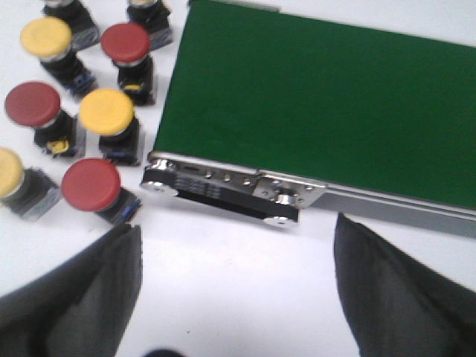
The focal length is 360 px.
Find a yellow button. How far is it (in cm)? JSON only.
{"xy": [106, 109], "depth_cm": 26.4}
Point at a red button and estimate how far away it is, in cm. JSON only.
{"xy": [91, 181], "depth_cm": 24.6}
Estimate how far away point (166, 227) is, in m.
0.312
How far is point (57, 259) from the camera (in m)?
0.298
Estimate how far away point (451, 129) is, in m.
0.285
